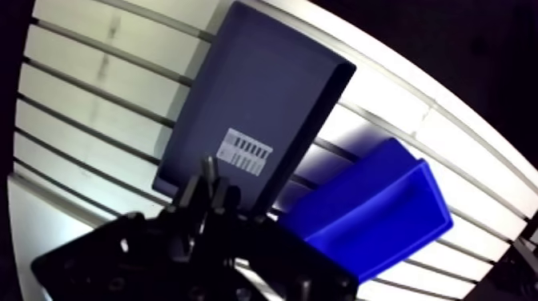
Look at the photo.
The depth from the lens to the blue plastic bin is 35.7 cm.
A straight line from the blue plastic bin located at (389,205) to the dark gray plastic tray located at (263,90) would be 20.9 cm long.
